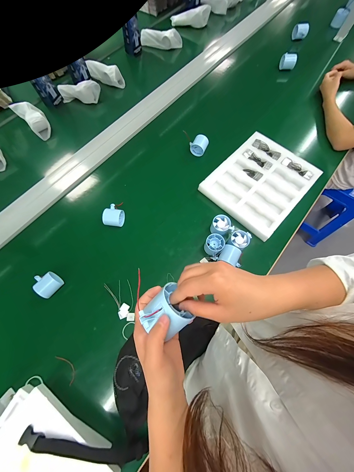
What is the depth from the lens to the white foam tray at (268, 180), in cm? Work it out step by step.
Edges: (286, 149), (230, 216)
True size across the line of sight ≈ 30.0 cm
Apparent size = √((286 - 230)² + (216 - 149)²) = 87 px
Focal length ≈ 200 px
Distance from the camera = focal length × true size / apparent size = 200 × 30.0 / 87 = 69.0 cm
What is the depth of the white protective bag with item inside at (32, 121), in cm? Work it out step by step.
Edges: (14, 103), (49, 138)
True size across the line of sight ≈ 20.1 cm
Apparent size = √((49 - 14)² + (138 - 103)²) = 49 px
Distance from the camera = focal length × true size / apparent size = 200 × 20.1 / 49 = 82.0 cm
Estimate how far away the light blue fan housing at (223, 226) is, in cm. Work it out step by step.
Edges: (210, 227), (234, 227)
True size across the line of sight ≈ 7.7 cm
Apparent size = 234 - 210 = 24 px
Distance from the camera = focal length × true size / apparent size = 200 × 7.7 / 24 = 64.2 cm
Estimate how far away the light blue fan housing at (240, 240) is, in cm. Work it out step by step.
Edges: (231, 234), (249, 243)
True size across the line of sight ≈ 6.3 cm
Apparent size = √((249 - 231)² + (243 - 234)²) = 20 px
Distance from the camera = focal length × true size / apparent size = 200 × 6.3 / 20 = 63.0 cm
